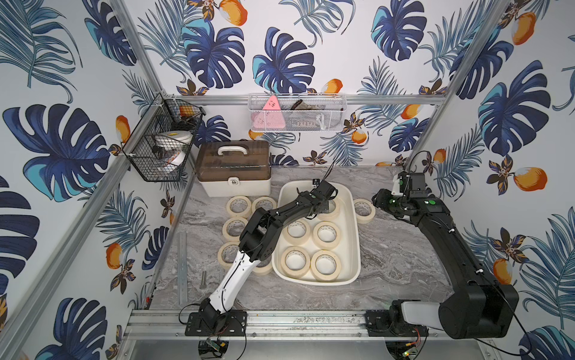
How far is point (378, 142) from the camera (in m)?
1.138
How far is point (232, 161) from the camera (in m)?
0.968
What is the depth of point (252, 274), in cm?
87.0
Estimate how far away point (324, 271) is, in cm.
87.1
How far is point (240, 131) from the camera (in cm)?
110.0
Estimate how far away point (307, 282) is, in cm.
76.9
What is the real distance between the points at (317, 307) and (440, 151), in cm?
85.5
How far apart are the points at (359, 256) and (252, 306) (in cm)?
42.9
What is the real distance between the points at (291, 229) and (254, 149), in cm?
38.9
